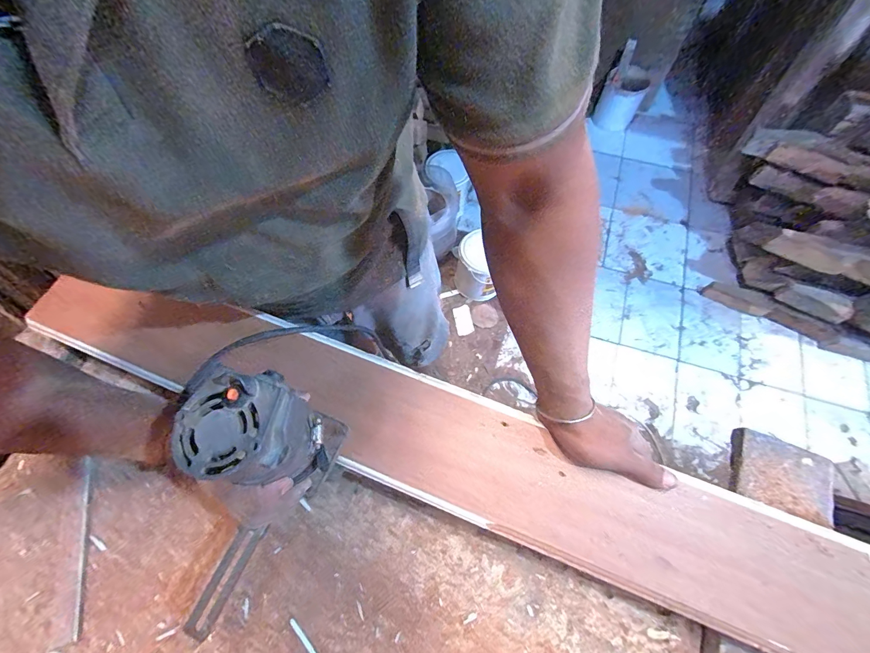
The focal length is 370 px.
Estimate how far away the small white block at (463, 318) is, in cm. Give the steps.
Endpoints: (459, 306), (467, 335)
Physical span ≈ 11.3 cm
Span in pixels = √((467 - 459)² + (335 - 306)²) = 30 px
Depth = focal length · physical span / span in pixels = 370 · 11.3 / 30 = 139.4 cm
